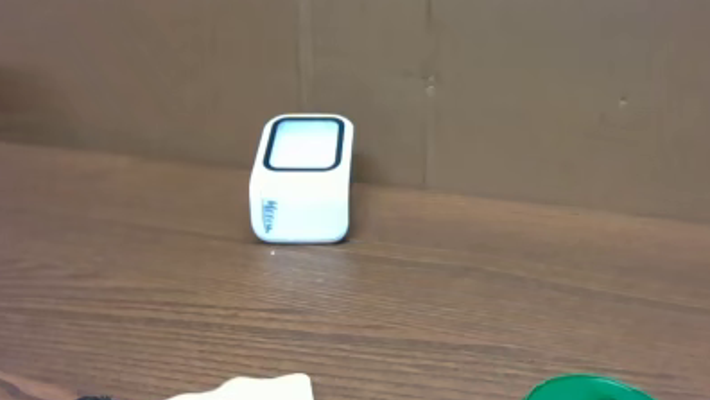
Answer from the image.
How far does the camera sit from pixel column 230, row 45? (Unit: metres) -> Estimated at 0.682 metres.
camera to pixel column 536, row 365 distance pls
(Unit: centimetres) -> About 37.6 centimetres from the camera.
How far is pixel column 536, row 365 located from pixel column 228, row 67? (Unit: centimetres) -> Just about 49.3 centimetres.
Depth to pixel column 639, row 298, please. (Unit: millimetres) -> About 442 millimetres from the camera.
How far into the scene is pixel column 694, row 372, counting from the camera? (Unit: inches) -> Around 14.2 inches.
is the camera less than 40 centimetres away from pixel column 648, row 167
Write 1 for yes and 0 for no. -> 0
